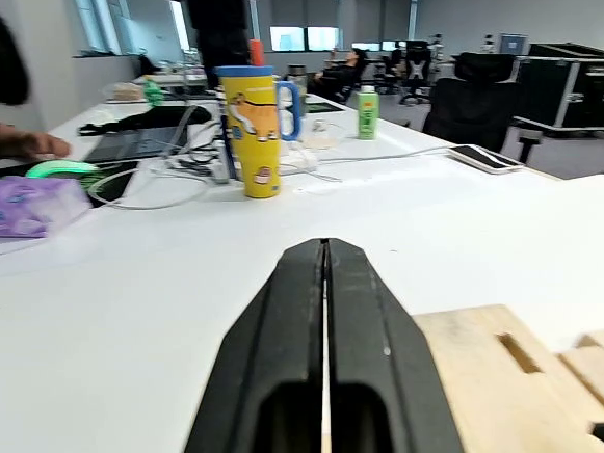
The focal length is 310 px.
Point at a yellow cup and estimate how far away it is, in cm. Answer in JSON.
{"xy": [253, 112], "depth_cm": 49.2}
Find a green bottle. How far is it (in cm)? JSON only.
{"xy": [368, 99], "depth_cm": 87.7}
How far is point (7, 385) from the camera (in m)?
0.24
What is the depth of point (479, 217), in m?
0.47
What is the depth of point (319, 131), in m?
1.02
